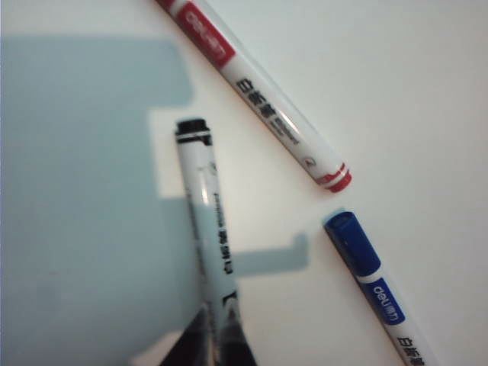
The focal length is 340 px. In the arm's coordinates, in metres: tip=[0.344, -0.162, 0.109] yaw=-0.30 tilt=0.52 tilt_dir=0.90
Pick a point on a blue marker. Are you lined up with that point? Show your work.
Blue marker: at (343, 228)
Spot straight below the gripper: (201, 264)
Offset right in the picture ≈ 0.067 m
Offset up in the picture ≈ 0.017 m
Picture right, in the arm's axes = (cos(yaw), sin(yaw)) = (cos(-0.30), sin(-0.30)) = (0.955, -0.296)
Picture up, in the arm's axes = (-sin(yaw), cos(yaw)) = (0.296, 0.955)
Move = offset right × picture right + offset up × picture up = 0.067 × (0.955, -0.296) + 0.017 × (0.296, 0.955) = (0.069, -0.004) m
Target = tip + move = (0.344, -0.162) + (0.069, -0.004) = (0.413, -0.166) m
Length of the move = √(0.069² + (-0.004)²) = 0.069 m
Lined up (within 0.02 m)? 0.069 ≥ 0.02, so no
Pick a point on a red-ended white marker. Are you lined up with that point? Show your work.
Red-ended white marker: at (195, 17)
Spot straight below the gripper: (201, 264)
Offset right in the picture ≈ -0.005 m
Offset up in the picture ≈ 0.105 m
Picture right, in the arm's axes = (cos(yaw), sin(yaw)) = (cos(-0.30), sin(-0.30)) = (0.955, -0.296)
Picture up, in the arm's axes = (-sin(yaw), cos(yaw)) = (0.296, 0.955)
Move = offset right × picture right + offset up × picture up = -0.005 × (0.955, -0.296) + 0.105 × (0.296, 0.955) = (0.026, 0.102) m
Target = tip + move = (0.344, -0.162) + (0.026, 0.102) = (0.370, -0.060) m
Length of the move = √(0.026² + 0.102²) = 0.105 m
Lined up (within 0.02 m)? 0.105 ≥ 0.02, so no
